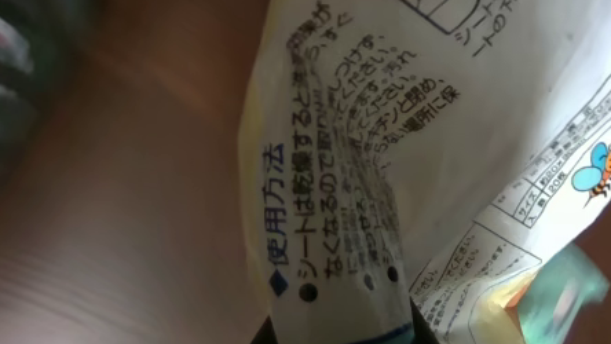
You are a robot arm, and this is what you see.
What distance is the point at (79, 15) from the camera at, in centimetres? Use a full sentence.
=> From where the picture was taken, the point at (79, 15) is about 31.9 centimeters away.
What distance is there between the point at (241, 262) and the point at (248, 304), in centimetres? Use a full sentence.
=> From the point at (241, 262) to the point at (248, 304) it is 3.4 centimeters.
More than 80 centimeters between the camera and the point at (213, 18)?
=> No
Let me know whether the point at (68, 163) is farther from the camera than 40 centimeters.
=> No
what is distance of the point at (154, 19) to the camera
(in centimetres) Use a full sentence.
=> The distance between the lens and the point at (154, 19) is 33.6 centimeters.
